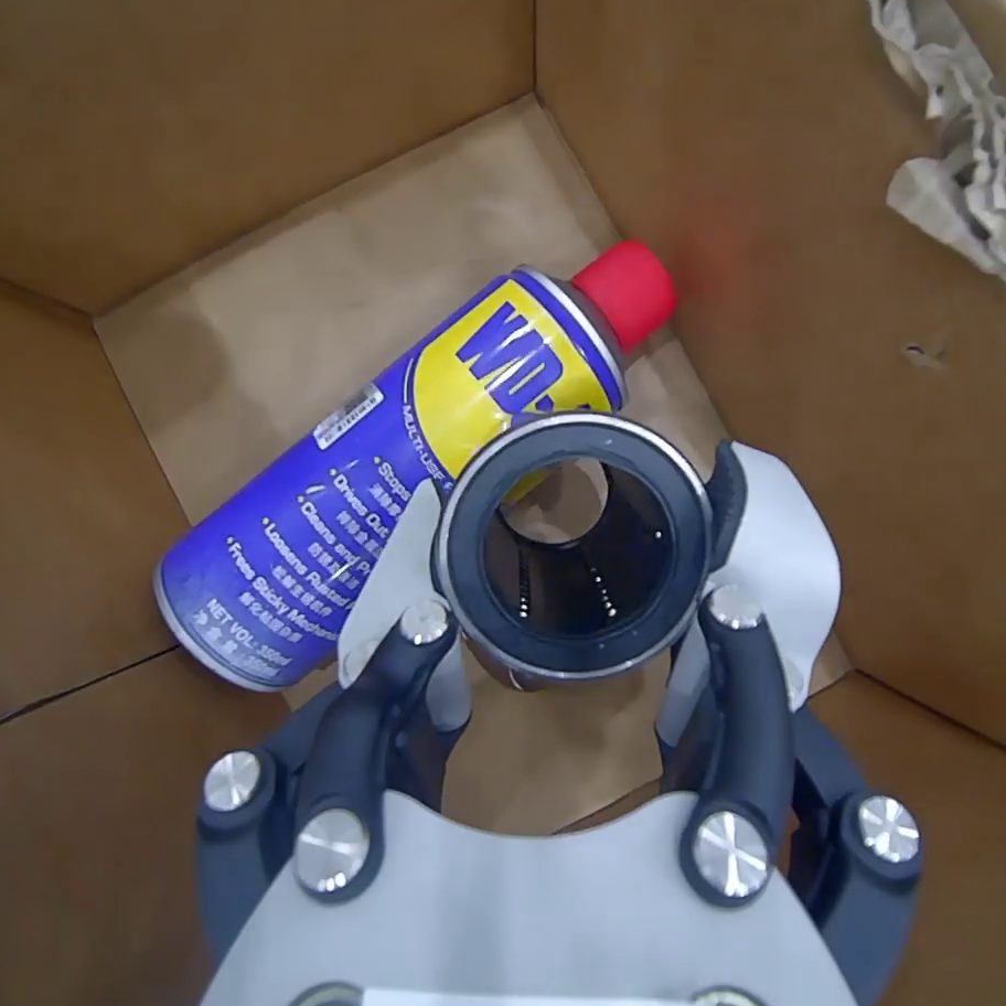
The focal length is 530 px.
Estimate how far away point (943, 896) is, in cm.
11.6
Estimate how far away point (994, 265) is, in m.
0.085
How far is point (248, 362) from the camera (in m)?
0.220
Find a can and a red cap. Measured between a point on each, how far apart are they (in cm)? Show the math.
Can: pixel (386, 464), depth ≈ 15.6 cm
Red cap: pixel (624, 290), depth ≈ 18.1 cm
Gap across the image ≈ 9.6 cm
Depth gap = 18.1 - 15.6 = 2.5 cm
Distance = √(gap across the image² + depth gap²) = √(9.6² + 2.5²) = 9.9 cm
